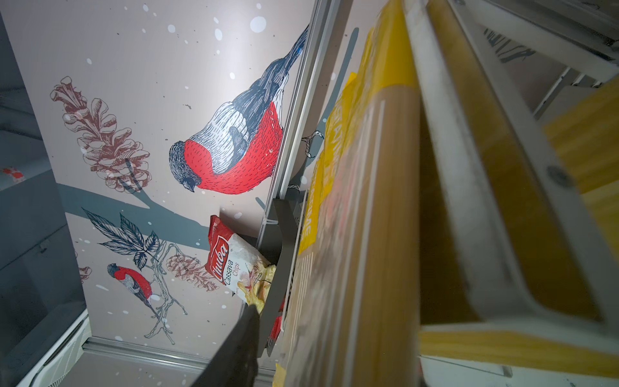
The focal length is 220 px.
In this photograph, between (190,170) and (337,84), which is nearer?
(337,84)

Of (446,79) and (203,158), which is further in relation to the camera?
(203,158)

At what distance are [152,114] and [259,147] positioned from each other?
0.225m

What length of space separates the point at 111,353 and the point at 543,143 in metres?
1.228

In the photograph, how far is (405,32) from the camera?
0.108 meters

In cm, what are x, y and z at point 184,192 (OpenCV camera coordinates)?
(-30.5, 0.5, 53.5)

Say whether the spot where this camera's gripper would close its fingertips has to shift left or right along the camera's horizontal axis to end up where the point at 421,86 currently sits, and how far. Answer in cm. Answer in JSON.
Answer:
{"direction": "right", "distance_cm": 4.6}

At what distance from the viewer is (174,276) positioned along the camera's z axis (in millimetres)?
672

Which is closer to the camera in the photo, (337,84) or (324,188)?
(324,188)

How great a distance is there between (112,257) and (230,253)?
1.398ft

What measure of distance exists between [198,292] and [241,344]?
30.04 inches

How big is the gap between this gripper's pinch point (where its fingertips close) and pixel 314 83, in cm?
34.5

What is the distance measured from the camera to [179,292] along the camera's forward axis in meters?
0.703

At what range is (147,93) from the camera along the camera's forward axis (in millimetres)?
428

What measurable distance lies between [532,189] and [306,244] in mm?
212

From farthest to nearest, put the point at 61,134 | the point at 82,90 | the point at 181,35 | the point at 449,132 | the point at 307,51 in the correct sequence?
the point at 61,134 > the point at 82,90 > the point at 181,35 > the point at 307,51 > the point at 449,132

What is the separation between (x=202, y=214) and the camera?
0.564 metres

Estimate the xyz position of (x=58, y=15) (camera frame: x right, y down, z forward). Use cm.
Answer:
(-42.6, -27.8, 37.0)

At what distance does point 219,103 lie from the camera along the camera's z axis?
0.430 metres

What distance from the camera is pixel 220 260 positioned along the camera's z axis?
0.530 metres

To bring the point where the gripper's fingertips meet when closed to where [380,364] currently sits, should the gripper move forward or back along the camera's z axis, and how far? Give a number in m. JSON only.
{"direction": "back", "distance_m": 0.047}

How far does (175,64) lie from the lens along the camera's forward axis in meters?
0.400

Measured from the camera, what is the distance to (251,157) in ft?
1.583

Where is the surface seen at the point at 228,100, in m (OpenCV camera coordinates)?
(-0.159, -0.165, 0.428)

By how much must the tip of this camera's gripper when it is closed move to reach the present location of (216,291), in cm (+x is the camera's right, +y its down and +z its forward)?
(-29.6, 25.3, 60.3)

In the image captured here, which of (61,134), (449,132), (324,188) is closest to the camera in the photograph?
(449,132)

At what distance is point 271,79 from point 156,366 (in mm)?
1033
